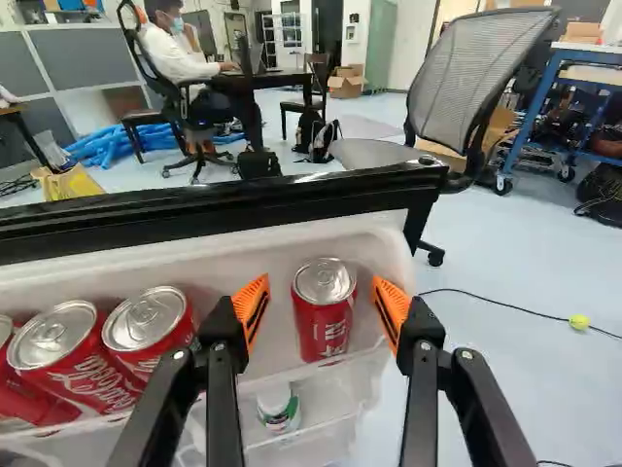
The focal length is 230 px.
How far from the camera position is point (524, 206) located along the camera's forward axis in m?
1.741

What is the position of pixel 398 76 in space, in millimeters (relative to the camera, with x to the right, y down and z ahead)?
(1999, -4227, 5859)

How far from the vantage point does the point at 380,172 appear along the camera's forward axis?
18.6 cm

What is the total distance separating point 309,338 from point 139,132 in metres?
3.386

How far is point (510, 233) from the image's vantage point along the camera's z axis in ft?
4.888

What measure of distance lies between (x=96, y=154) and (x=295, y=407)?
3327mm

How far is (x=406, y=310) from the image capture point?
0.144 m

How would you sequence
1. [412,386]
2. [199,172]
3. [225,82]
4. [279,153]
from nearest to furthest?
[412,386] → [225,82] → [199,172] → [279,153]

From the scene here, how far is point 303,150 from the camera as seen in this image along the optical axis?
264.9cm

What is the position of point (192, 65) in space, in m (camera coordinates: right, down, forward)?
(-0.890, -1.236, 1.599)

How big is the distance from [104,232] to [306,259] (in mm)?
145

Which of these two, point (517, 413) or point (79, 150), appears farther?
point (79, 150)

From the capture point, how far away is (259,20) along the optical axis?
560.6 centimetres

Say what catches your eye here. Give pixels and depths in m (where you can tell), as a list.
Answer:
- white cap (278, 401): 0.274 m
- lone red can (324, 331): 0.197 m
- mesh-backed chair (476, 78)

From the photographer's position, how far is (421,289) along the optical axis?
1136 millimetres

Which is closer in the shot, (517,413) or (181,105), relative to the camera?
(517,413)

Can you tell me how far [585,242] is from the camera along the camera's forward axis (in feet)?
4.618

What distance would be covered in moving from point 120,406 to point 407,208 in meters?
0.294
